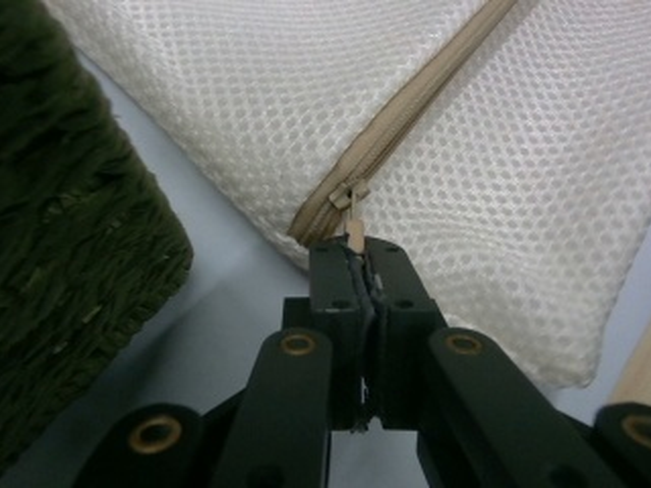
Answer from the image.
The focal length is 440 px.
[request] If you stretched a string from the surface at x=540, y=53 straight to the zipper @ x=405, y=106, how long would it be?
[reply] ~2.5 in
[request] How much is the distance from the surface at x=232, y=35 to the surface at x=397, y=208?
[reply] ~3.2 in
[request] Distance of the zipper @ x=405, y=106 from the lens?
[reply] ~5.3 in
